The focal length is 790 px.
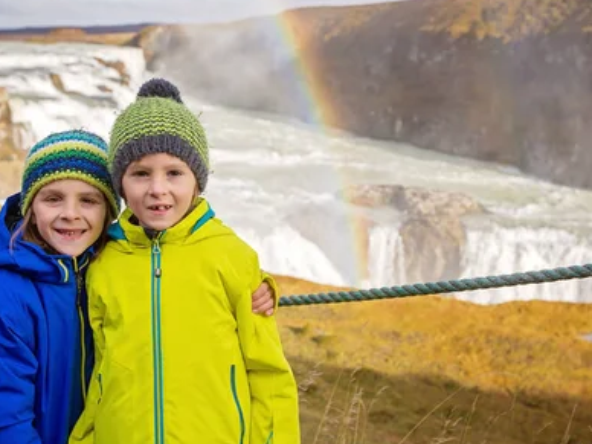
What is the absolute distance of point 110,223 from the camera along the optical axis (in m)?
1.83

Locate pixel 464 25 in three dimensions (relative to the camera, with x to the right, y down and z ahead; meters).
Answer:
(9.42, -10.98, 44.41)

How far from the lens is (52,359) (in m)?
1.67

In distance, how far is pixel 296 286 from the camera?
556 inches

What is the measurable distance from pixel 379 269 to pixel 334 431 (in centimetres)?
1137

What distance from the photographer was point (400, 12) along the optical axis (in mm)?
52252

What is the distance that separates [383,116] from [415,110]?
7.49ft

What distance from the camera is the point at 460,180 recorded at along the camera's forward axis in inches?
1156

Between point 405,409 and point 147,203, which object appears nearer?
point 147,203

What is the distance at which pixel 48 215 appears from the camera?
1.72 meters

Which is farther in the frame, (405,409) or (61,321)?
(405,409)

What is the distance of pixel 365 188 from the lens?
23827 mm

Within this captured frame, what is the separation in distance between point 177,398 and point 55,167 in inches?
22.4

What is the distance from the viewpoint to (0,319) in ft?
5.19

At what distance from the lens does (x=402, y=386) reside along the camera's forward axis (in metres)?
10.4

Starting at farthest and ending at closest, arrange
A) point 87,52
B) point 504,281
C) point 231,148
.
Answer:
point 87,52, point 231,148, point 504,281

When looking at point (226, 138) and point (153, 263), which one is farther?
point (226, 138)

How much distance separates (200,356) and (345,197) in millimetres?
21141

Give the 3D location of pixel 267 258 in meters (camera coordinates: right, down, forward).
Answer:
(-0.63, 0.82, 17.63)

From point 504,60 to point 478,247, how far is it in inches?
920

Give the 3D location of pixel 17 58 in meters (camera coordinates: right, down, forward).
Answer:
(-9.93, -5.81, 28.54)

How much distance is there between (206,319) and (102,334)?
23cm

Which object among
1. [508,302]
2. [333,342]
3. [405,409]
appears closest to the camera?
[405,409]
